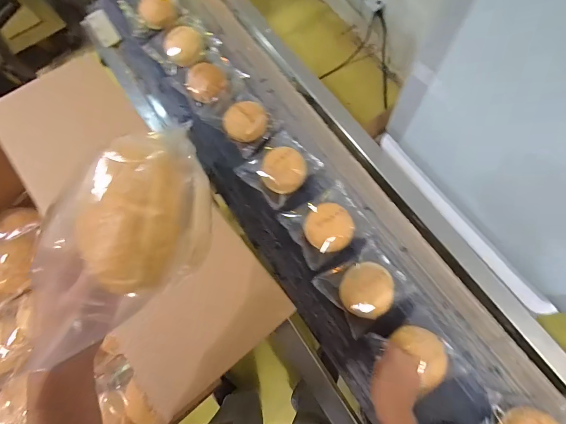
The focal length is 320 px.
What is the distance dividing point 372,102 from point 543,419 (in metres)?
1.510

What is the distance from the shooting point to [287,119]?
2.465ft

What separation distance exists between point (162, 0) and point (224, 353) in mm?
897

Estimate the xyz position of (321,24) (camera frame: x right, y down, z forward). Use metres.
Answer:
(0.216, -1.043, 1.761)

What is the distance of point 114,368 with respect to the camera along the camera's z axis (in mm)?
524

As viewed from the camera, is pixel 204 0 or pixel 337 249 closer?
pixel 337 249

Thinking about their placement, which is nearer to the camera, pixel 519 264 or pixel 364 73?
pixel 519 264

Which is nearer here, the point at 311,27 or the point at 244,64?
the point at 244,64

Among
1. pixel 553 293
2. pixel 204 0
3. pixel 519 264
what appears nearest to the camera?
pixel 553 293

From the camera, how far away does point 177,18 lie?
2.740 feet

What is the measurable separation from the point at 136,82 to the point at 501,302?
0.975 meters

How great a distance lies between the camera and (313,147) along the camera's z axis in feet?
2.376

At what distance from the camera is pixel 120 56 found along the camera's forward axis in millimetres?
865

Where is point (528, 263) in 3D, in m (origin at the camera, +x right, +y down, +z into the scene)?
(0.578, 0.122, 0.745)

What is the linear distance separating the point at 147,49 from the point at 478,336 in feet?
3.260

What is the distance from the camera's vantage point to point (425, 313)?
59.9cm

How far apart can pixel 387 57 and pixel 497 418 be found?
4.979 ft

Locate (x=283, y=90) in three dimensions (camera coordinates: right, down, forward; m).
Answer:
(0.000, -0.296, 0.775)

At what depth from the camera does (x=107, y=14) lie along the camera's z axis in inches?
34.74

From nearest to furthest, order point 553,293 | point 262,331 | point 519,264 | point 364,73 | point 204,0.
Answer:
1. point 262,331
2. point 553,293
3. point 519,264
4. point 204,0
5. point 364,73

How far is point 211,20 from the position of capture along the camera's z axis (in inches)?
33.49

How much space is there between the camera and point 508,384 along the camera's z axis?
552 millimetres

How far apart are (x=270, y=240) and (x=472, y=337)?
42.7 centimetres
